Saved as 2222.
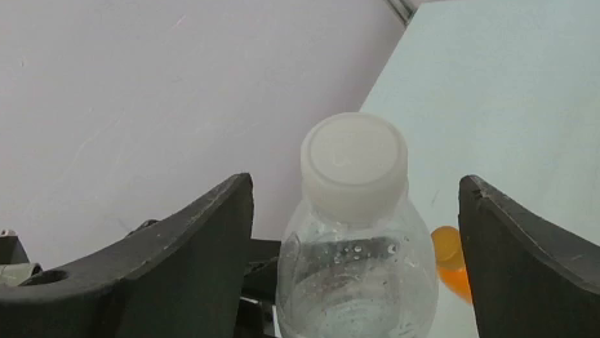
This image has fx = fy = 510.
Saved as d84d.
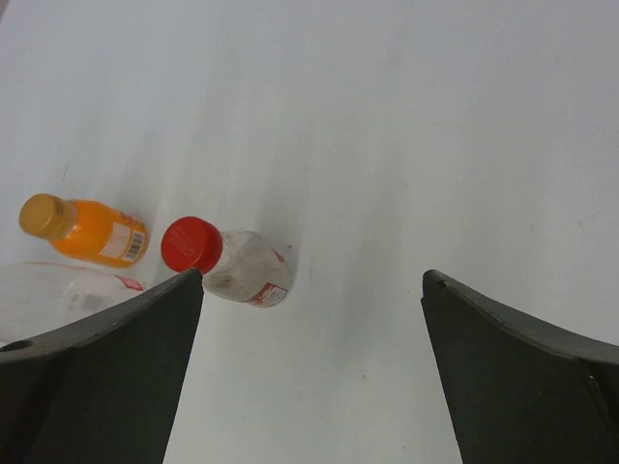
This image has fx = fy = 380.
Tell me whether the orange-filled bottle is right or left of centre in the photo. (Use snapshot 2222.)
right

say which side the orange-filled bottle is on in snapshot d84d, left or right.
left

